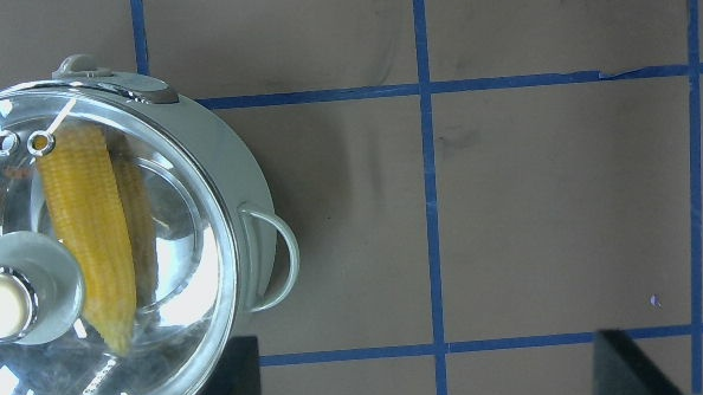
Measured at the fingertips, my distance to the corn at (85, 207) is 12.6 inches.
